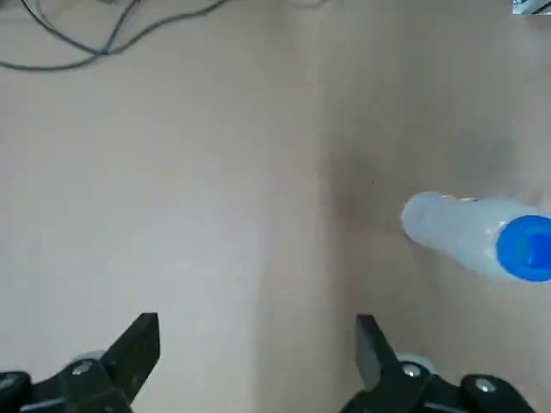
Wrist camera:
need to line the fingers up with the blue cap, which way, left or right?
right
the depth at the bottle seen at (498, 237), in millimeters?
321
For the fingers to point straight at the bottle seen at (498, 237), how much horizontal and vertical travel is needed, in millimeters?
right 220; up 5
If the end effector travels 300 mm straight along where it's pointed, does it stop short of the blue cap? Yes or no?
no
